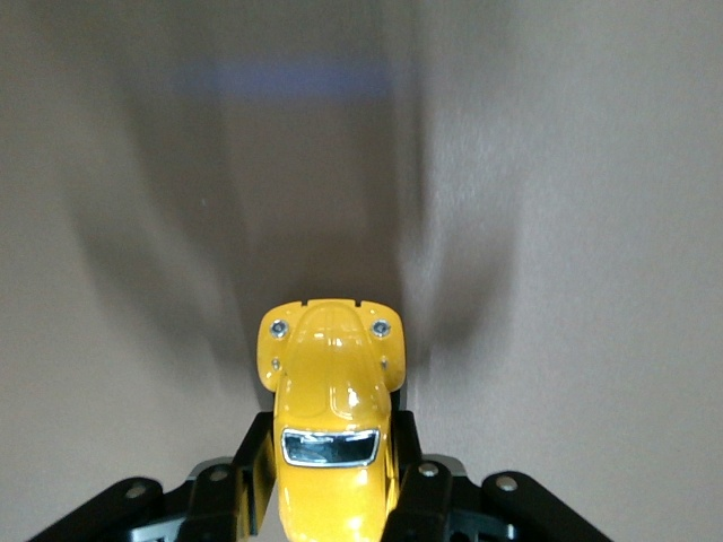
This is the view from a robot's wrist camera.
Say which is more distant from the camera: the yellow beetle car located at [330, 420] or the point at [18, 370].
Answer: the point at [18, 370]
